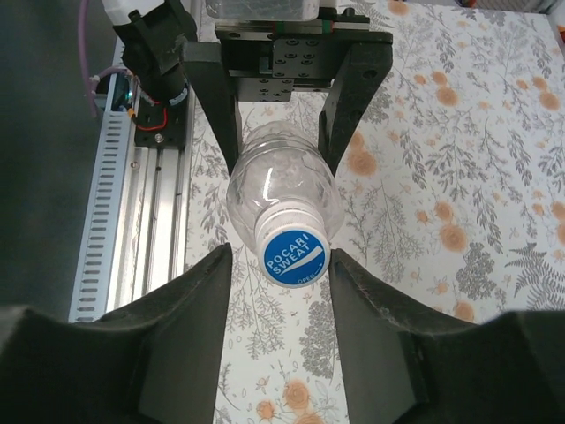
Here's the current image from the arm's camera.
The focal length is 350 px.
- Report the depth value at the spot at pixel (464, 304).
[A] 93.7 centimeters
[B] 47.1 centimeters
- B
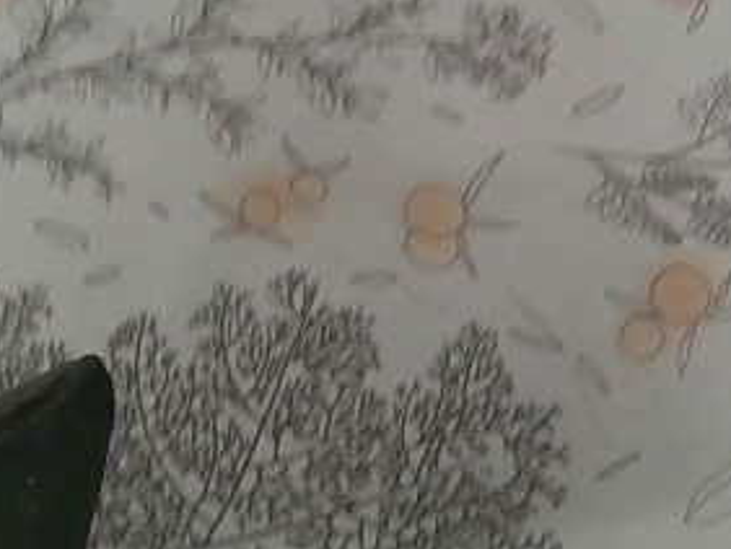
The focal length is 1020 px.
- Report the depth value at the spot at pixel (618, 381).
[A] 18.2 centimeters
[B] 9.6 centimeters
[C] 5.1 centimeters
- A
